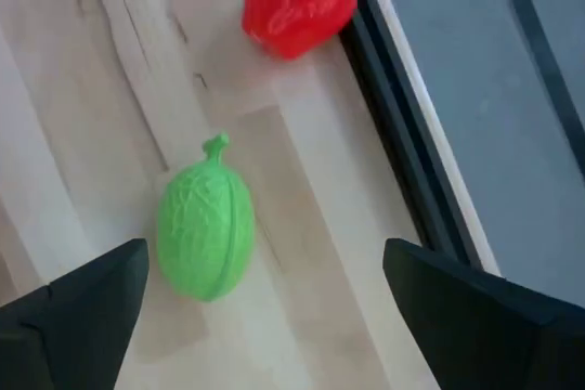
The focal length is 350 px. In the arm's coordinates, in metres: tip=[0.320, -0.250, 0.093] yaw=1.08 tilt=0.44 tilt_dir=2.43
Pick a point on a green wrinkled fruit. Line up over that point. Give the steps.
Green wrinkled fruit: pixel (205, 242)
Spot straight below the gripper: (253, 241)
Gap right in the picture ≈ -0.023 m
Gap up in the picture ≈ 0.000 m
Picture right, in the arm's axes = (cos(yaw), sin(yaw)) = (cos(1.08), sin(1.08)) = (0.471, 0.882)
Picture up, in the arm's axes = (-sin(yaw), cos(yaw)) = (-0.882, 0.471)
Move = gap right × picture right + gap up × picture up = -0.023 × (0.471, 0.882) + 0.000 × (-0.882, 0.471) = (-0.011, -0.020) m
New position = tip + move = (0.320, -0.250) + (-0.011, -0.020) = (0.309, -0.270) m
Distance to move = √((-0.011)² + (-0.020)²) = 0.023 m
Already lined up (within 0.02 m)? 0.023 ≥ 0.02, so no
